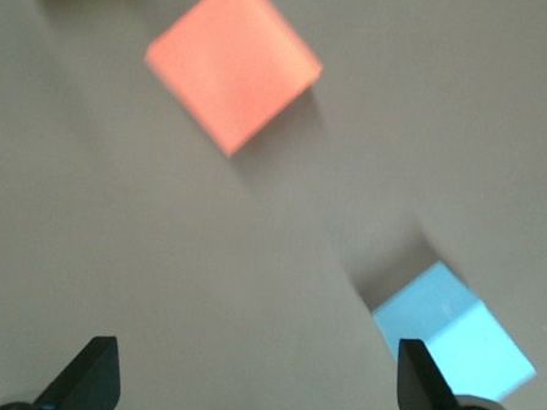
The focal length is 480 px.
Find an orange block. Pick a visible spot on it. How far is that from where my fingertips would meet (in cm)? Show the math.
Where the fingertips would meet: pixel (257, 365), depth ≈ 16.4 cm
Orange block: pixel (230, 59), depth ≈ 22.4 cm
Ahead = object depth − fingertip depth = 22.4 − 16.4 = 6.0 cm
Right of the fingertips ≈ -1.7 cm
Down from the fingertips ≈ -12.2 cm
Distance = √(ahead² + right² + down²) = √(6.0² + (-1.7)² + (-12.2)²) = 13.7 cm
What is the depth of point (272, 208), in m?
0.304
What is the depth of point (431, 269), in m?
0.320
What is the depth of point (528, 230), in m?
0.321
